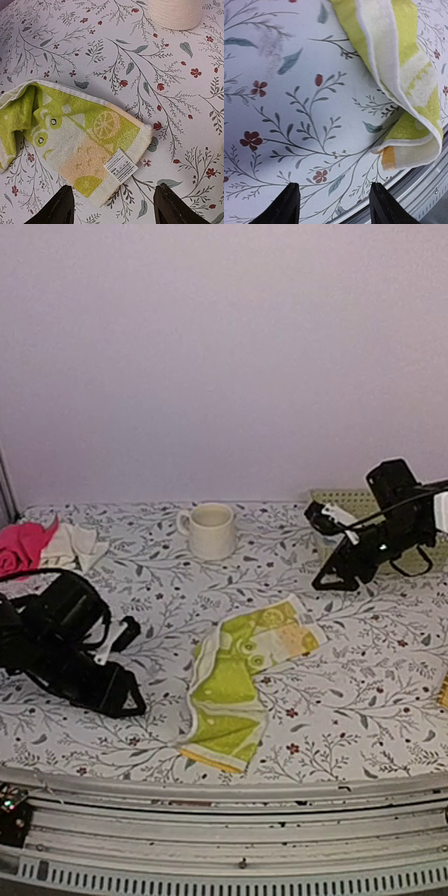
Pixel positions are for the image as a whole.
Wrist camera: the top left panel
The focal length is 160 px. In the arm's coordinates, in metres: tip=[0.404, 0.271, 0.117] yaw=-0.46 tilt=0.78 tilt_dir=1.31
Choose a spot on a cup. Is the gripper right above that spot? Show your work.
Cup: pixel (177, 12)
Spot straight below the gripper: (128, 177)
Error right in the picture ≈ 0.094 m
Error up in the picture ≈ 0.222 m
Picture right, in the arm's axes = (cos(yaw), sin(yaw)) = (cos(-0.46), sin(-0.46)) = (0.896, -0.444)
Picture up, in the arm's axes = (-sin(yaw), cos(yaw)) = (0.444, 0.896)
Move = error right · picture right + error up · picture up = 0.094 · (0.896, -0.444) + 0.222 · (0.444, 0.896) = (0.183, 0.157) m
Target = tip + move = (0.404, 0.271) + (0.183, 0.157) = (0.587, 0.428) m
Distance to move = √(0.183² + 0.157²) = 0.241 m
Lined up (within 0.02 m)? 0.241 ≥ 0.02, so no
